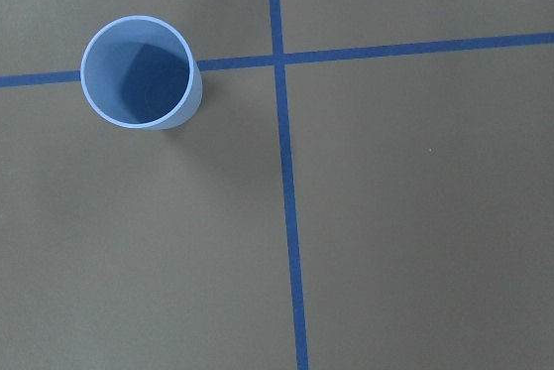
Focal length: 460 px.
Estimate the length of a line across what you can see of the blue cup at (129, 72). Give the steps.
Actual size ≈ 8.3 cm
Edge pixels: (80, 72), (199, 72)
Apparent size = 199 - 80 = 119 px
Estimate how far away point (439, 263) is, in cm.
41.4
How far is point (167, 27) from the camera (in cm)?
32.4
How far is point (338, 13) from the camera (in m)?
0.428
